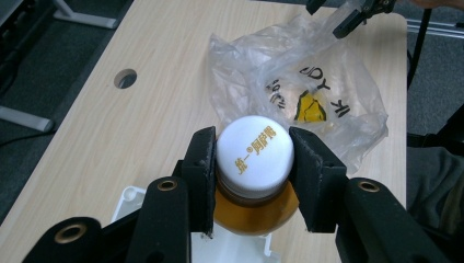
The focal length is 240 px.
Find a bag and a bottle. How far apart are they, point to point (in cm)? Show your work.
Bag: at (290, 77), depth ~ 41.4 cm
Bottle: at (256, 199), depth ~ 9.4 cm
Gap across the image ~ 15.2 cm
Depth gap = 41.4 - 9.4 = 32.0 cm
Distance = sqrt(gap across the image**2 + depth gap**2) = sqrt(15.2**2 + 32.0**2) = 35.4 cm
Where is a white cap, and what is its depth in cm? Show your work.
Position in the image: (255, 145)
Edges: (254, 116), (254, 197)
Size in the image = 197 - 116 = 81 px
Real size ~ 3.1 cm
Distance from the camera = focal length * real size / size in the image = 240 * 3.1 / 81 = 9.2 cm
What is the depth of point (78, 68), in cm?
142.2
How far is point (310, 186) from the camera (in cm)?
8.0
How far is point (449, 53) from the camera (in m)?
1.111
